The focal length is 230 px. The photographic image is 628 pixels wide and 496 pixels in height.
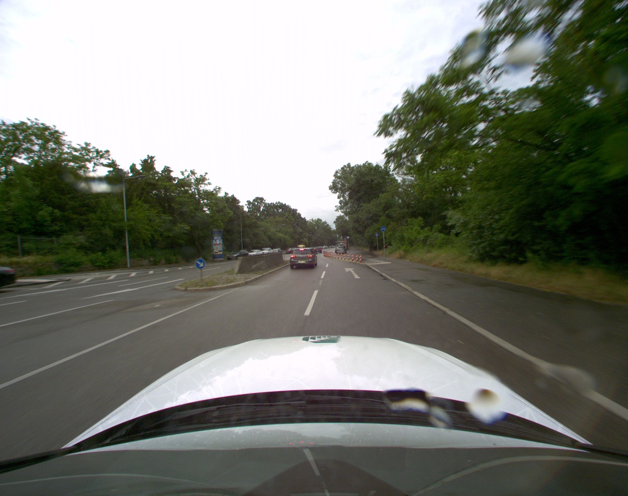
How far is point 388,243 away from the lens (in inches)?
1147

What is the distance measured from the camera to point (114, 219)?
21058mm

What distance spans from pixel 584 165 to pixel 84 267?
89.9 ft

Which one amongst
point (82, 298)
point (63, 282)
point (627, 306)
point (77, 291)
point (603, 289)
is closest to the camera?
point (627, 306)

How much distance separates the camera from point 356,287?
9.01 meters

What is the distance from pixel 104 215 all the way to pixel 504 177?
2817 centimetres

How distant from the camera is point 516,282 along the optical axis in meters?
7.68

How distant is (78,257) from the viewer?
17519 millimetres

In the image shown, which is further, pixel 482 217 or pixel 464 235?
pixel 464 235

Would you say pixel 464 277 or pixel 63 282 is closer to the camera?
pixel 464 277

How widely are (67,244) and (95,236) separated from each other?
6.64ft

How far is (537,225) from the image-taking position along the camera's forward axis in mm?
8319

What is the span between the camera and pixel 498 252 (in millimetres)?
9700

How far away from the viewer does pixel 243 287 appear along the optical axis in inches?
375

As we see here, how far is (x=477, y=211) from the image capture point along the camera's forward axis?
37.0 feet

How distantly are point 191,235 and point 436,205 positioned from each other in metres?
32.5

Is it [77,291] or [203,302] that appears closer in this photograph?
[203,302]

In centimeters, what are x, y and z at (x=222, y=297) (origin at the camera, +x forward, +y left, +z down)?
(770, 315, 163)

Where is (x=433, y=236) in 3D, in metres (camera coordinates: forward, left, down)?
(18.90, -9.24, -0.83)

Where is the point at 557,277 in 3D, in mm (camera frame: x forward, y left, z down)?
(6939, -7072, 897)

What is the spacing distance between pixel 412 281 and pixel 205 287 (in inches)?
319

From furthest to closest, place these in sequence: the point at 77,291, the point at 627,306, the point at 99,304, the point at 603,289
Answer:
the point at 77,291
the point at 99,304
the point at 603,289
the point at 627,306

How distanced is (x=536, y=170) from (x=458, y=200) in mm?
4369
